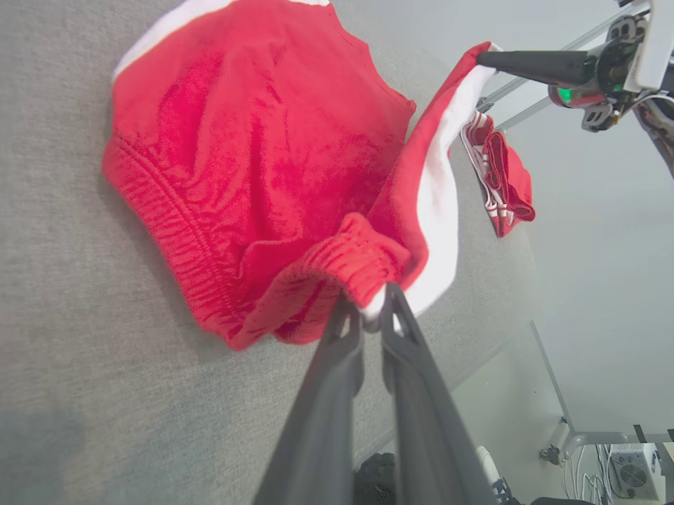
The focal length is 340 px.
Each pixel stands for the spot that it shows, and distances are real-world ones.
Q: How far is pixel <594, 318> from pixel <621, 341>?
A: That's roughly 11.0 centimetres.
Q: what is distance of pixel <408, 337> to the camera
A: Roughly 8.4 centimetres from the viewpoint.
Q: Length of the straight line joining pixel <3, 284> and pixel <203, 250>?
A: The distance is about 6.7 centimetres.
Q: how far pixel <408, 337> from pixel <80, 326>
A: I get 12.7 centimetres.
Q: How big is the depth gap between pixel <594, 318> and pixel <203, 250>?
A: Approximately 91.2 centimetres.
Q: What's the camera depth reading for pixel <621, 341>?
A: Pixel <621, 341> sits about 103.4 centimetres away.
